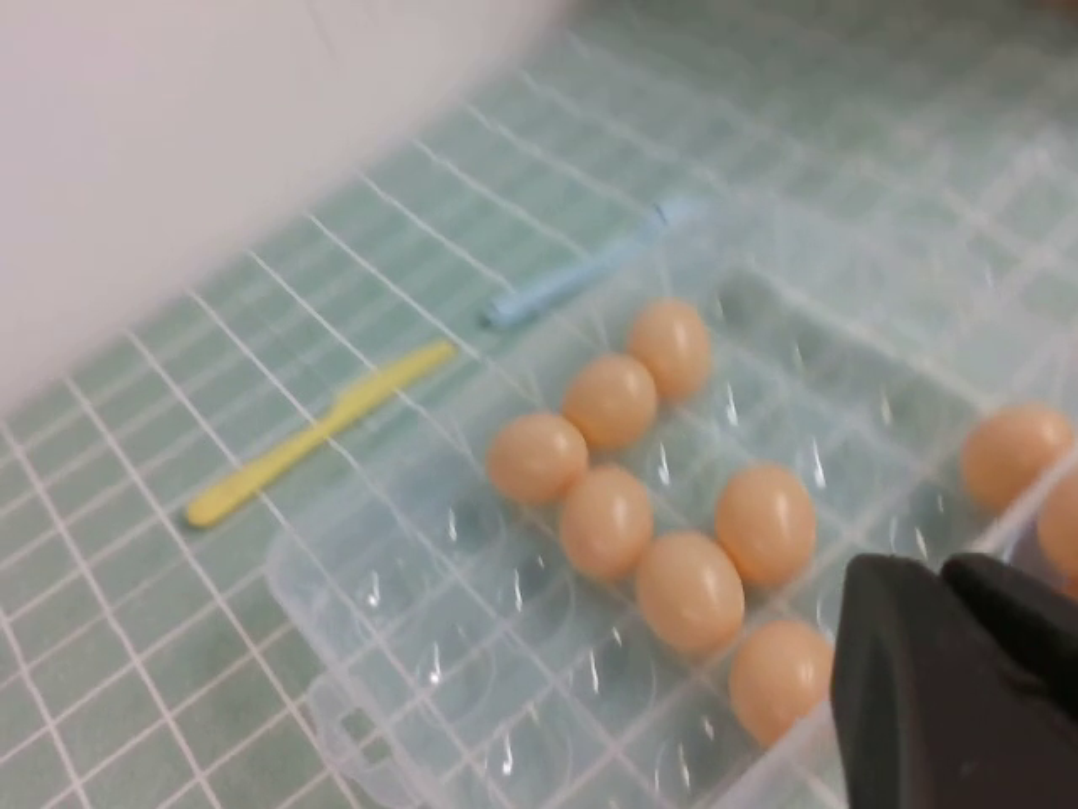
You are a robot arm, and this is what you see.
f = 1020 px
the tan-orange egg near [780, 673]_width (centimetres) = 4.4
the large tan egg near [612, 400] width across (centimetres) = 4.4
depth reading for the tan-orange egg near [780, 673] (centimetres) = 38.1
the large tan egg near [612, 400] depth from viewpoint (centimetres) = 50.8
